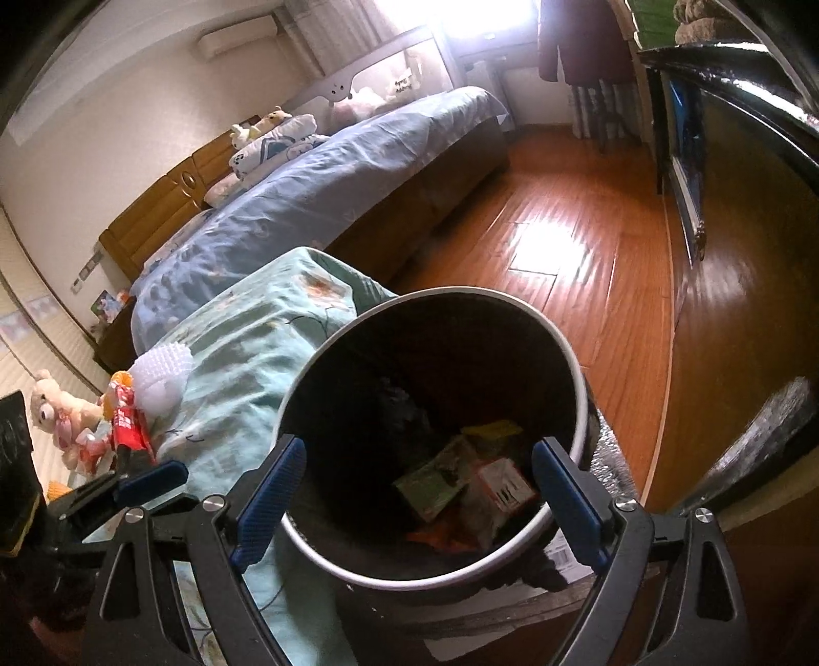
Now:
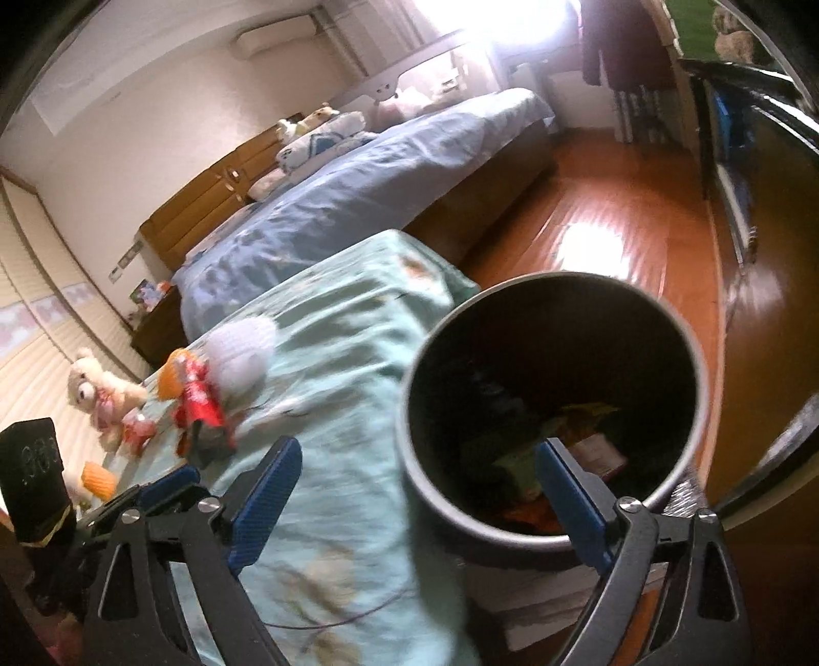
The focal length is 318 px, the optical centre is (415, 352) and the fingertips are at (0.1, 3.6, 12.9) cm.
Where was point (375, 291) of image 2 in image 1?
[269, 316]
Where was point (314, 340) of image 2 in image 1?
[217, 366]
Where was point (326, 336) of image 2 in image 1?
[226, 362]
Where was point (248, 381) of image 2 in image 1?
[167, 406]
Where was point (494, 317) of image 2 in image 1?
[389, 335]
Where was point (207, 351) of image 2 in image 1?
[133, 377]
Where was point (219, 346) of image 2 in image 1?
[141, 373]
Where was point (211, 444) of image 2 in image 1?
[140, 464]
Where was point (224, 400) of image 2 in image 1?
[150, 423]
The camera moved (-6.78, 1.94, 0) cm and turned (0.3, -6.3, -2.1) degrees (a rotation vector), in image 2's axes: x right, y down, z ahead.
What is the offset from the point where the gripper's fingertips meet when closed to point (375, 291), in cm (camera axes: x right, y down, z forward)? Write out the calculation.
Same point in image 1: (269, 316)
Lens distortion: too large to triangulate
Estimated depth: about 28.4 cm
Right of the camera: about -3.6 cm
Down from the camera: about -5.6 cm
From the fingertips = (right, down, depth) - fingertips = (-3.6, -5.6, 28.4) - (0.1, 3.6, 12.9) = (-3.7, -9.2, 15.5) cm
Between the fingers? no
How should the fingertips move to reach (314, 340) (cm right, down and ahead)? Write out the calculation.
Same point in image 1: (217, 366)
Lens distortion: too large to triangulate
Estimated depth: about 28.3 cm
Right of the camera: about -9.3 cm
Down from the camera: about -1.1 cm
From the fingertips = (right, down, depth) - fingertips = (-9.3, -1.1, 28.3) - (0.1, 3.6, 12.9) = (-9.4, -4.7, 15.4) cm
Between the fingers? no
